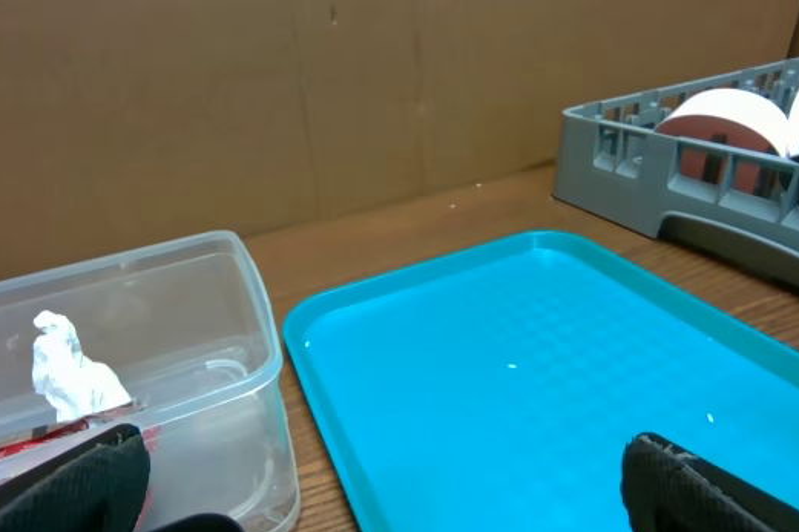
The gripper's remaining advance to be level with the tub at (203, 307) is 0.253 meters.
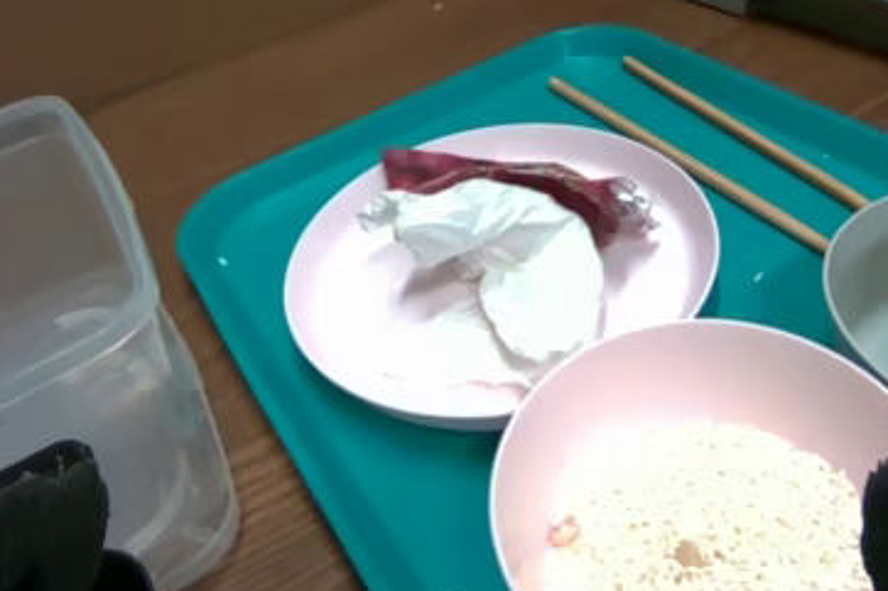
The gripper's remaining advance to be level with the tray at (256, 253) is 0.276 meters.
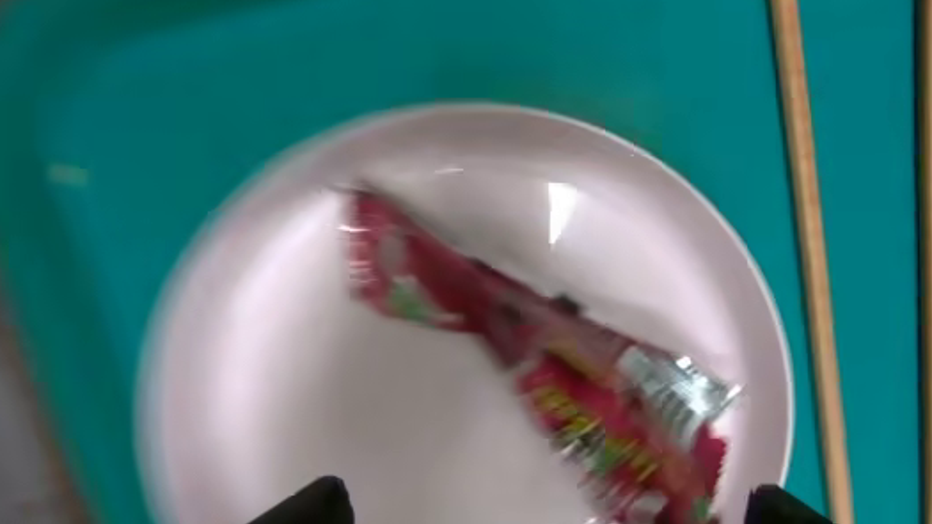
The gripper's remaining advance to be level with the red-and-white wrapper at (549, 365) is 0.057 meters.
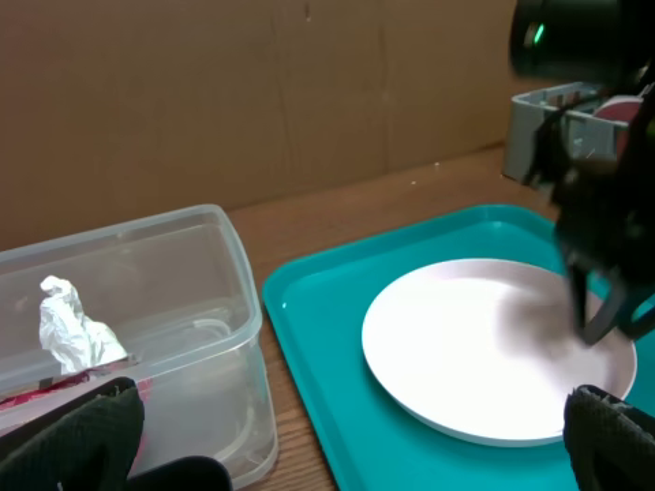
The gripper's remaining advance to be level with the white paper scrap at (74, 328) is 0.154 meters.
